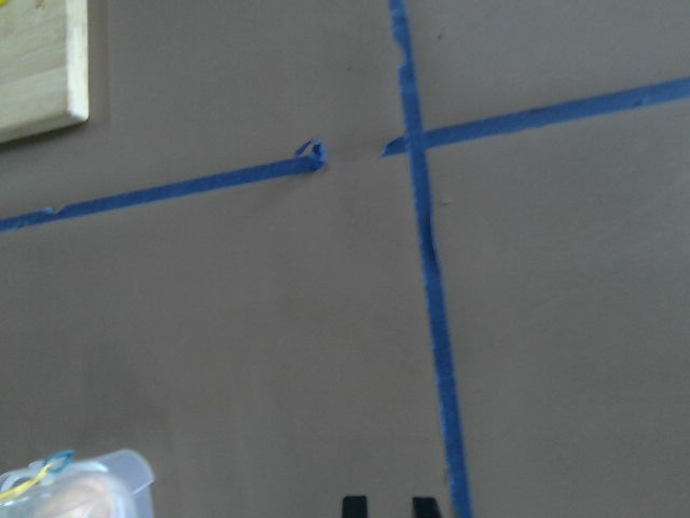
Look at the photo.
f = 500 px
Input: Along the viewing direction, how far away is the spot at (349,473)? No need to be exact.
Output: The depth is 28 centimetres.
Input: Along the viewing direction, how far away is the spot at (264,71)? No need to be exact.
Output: The depth is 31 centimetres.
Input: Along the viewing direction, how far away is the spot at (413,367)? No need to be exact.
Output: The depth is 27 centimetres.
